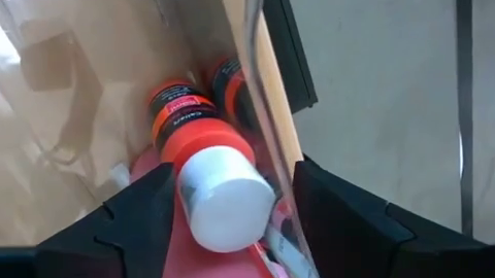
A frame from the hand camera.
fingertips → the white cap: 0.6 in
